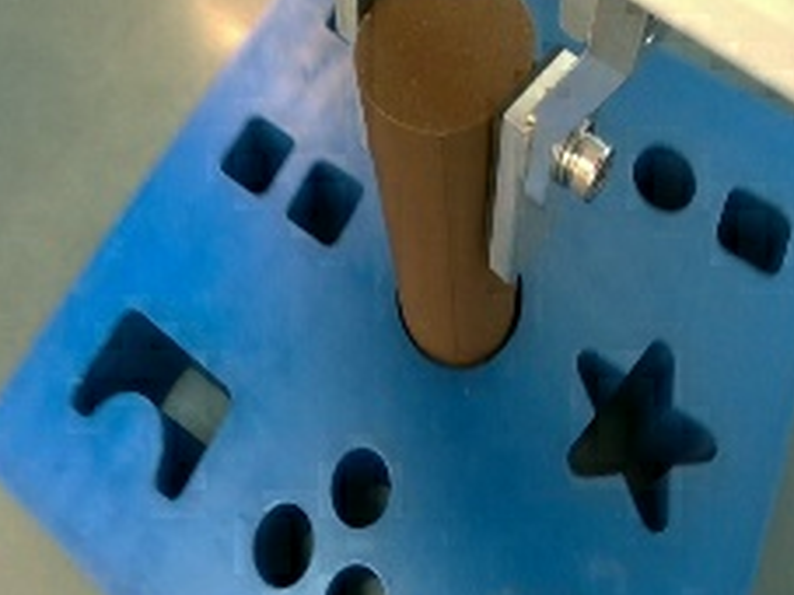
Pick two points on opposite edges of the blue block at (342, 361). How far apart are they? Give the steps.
Real size: about 23.8 cm
Opposite edges: (76, 289), (778, 479)
Apparent size = sqrt((778 - 76)^2 + (479 - 289)^2) = 727 px
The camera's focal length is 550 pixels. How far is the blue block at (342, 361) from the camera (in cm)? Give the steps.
Distance from the camera = focal length * real size / apparent size = 550 * 23.8 / 727 = 18.0 cm
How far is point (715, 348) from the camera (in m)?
0.177
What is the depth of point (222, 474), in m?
0.171
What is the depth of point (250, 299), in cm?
19.0
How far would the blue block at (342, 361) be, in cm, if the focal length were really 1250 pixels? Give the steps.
Distance from the camera = focal length * real size / apparent size = 1250 * 23.8 / 727 = 40.9 cm
